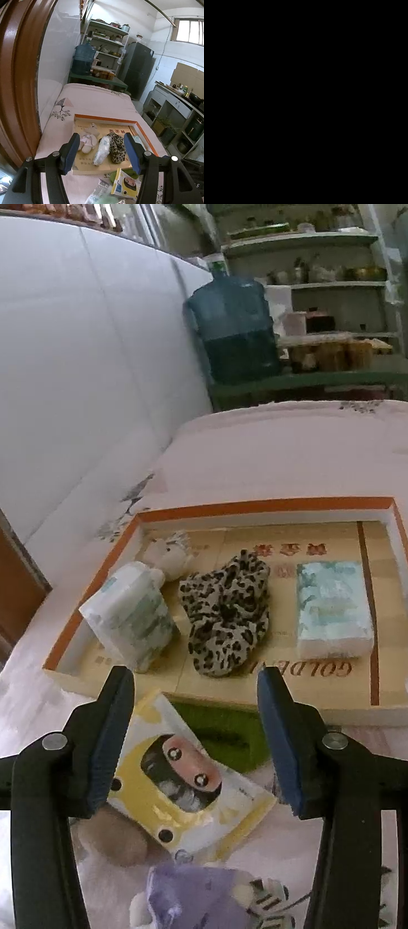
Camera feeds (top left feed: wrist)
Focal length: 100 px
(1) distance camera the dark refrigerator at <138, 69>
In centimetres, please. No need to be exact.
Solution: That's 218 centimetres.
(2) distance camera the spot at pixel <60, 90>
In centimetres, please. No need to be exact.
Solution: That's 62 centimetres.
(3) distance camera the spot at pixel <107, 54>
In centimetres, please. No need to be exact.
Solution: That's 207 centimetres.
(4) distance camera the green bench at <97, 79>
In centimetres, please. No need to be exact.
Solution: That's 120 centimetres.
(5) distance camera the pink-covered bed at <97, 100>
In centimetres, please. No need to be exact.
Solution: That's 60 centimetres.
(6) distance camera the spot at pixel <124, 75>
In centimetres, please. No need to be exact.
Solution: That's 228 centimetres.
